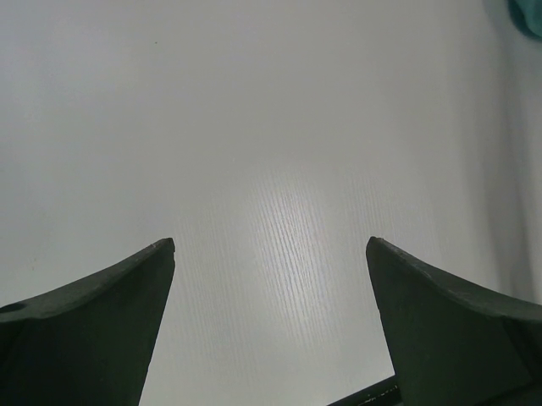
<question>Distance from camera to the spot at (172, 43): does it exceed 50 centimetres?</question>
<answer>no</answer>
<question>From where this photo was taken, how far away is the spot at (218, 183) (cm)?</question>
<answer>32.0 centimetres</answer>
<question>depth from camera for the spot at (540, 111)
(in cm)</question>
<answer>46.0 centimetres</answer>
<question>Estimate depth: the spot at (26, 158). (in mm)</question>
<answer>272 millimetres</answer>
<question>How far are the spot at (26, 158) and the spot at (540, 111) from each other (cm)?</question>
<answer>62.2 centimetres</answer>
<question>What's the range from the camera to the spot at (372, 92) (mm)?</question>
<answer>374 millimetres</answer>
